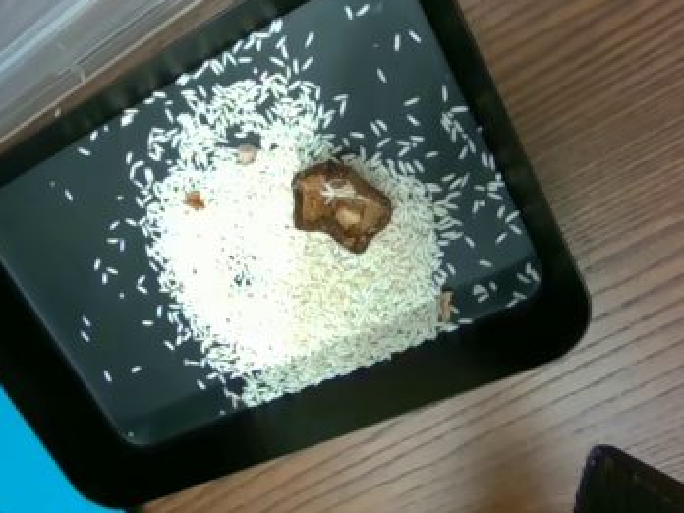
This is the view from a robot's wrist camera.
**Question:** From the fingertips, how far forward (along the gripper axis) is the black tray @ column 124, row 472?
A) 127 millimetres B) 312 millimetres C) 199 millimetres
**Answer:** C

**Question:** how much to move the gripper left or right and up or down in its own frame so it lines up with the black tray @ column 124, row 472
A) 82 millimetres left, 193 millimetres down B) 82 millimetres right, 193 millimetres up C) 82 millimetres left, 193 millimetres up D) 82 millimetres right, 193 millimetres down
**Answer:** A

